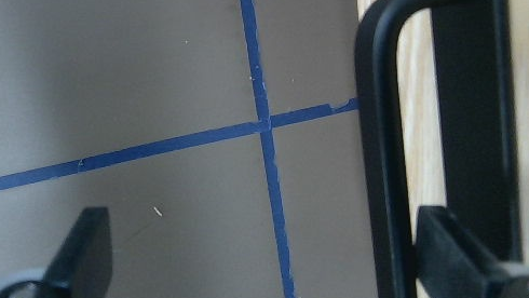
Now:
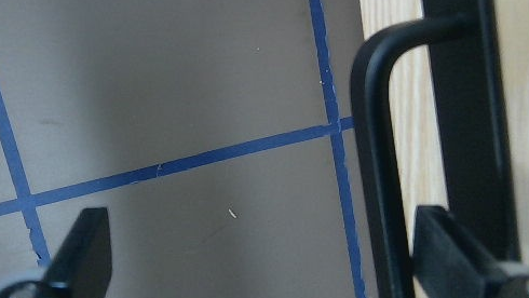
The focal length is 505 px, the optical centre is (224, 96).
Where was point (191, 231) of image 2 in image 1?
[115, 229]
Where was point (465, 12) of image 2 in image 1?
moved
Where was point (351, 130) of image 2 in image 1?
[283, 125]
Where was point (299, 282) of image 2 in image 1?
[227, 282]
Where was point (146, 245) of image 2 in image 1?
hidden
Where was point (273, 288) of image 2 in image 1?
[201, 288]
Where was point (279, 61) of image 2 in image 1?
[207, 54]
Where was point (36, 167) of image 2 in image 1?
out of view
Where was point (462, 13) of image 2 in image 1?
moved
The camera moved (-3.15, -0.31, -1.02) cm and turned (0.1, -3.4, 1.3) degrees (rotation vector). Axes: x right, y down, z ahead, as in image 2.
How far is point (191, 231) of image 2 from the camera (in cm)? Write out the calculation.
Same point in image 1: (115, 229)
Lens distortion: small
Corrected for the turn = (115, 229) rotated by (-0.1, 3.4, -1.3) degrees = (149, 231)
Shift in x = 149 - 191 = -42 px
Pixels from centre = 149 - 224 = -75 px
Depth = (focal length * move right - pixels from centre * move ahead) / shift = (505 * (-3.15) - (-75) * (-1.02)) / (-42) = (-1590.75 - 76.5) / (-42) = -1667.25 / (-42) = 39.7 cm
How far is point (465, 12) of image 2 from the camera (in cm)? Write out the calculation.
Same point in image 1: it moved, so can't triangulate
Estimated depth ≈ 18.0 cm
